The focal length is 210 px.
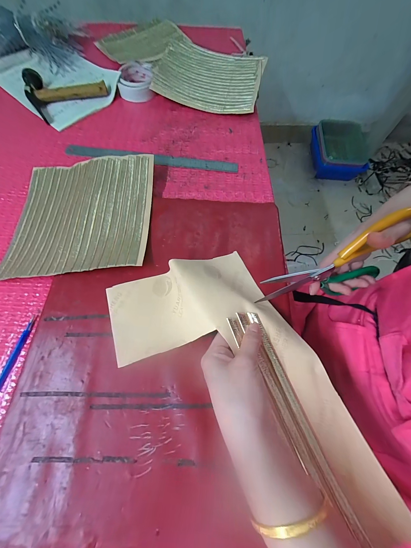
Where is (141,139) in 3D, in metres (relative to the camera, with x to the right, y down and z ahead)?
(-0.127, -0.266, 0.423)

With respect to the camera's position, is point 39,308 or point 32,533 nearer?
point 32,533

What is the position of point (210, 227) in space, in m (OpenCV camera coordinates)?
(0.007, -0.071, 0.328)

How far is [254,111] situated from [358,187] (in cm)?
138.1

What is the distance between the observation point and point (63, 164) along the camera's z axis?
38.8 centimetres

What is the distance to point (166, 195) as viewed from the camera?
361 millimetres

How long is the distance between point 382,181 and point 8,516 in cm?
198.9

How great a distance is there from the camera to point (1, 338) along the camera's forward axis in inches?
10.54

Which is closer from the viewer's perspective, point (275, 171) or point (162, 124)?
point (162, 124)

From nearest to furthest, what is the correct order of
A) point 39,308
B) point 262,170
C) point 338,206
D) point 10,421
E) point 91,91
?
point 10,421 → point 39,308 → point 262,170 → point 91,91 → point 338,206

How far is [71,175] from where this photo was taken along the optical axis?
0.369 m

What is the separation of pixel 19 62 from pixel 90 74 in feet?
0.525

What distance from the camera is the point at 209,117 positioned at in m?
0.454

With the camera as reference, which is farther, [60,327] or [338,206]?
[338,206]

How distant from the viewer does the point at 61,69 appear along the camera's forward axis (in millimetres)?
492

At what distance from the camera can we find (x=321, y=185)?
1442mm

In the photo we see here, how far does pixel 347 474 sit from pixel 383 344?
13.3cm

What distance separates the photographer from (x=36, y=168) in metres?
0.374

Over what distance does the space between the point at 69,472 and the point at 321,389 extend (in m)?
0.254

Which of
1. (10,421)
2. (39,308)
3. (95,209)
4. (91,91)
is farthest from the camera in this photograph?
(91,91)

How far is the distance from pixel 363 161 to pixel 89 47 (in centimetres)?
158.7

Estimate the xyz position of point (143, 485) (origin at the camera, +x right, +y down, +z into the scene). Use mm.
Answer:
(-58, 198, 201)

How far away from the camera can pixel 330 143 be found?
142.4 cm
